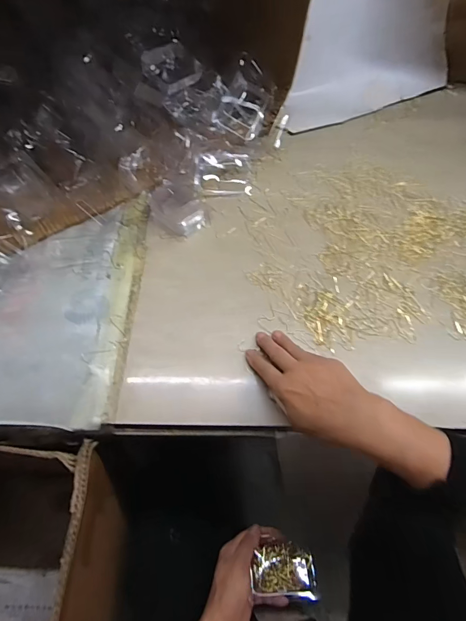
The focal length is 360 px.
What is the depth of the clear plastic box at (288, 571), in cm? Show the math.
Opposite edges: (250, 572), (315, 572)
True size ≈ 8.3 cm
Size in the image = 315 - 250 = 65 px
Depth = focal length × true size / size in the image = 360 × 8.3 / 65 = 46.0 cm
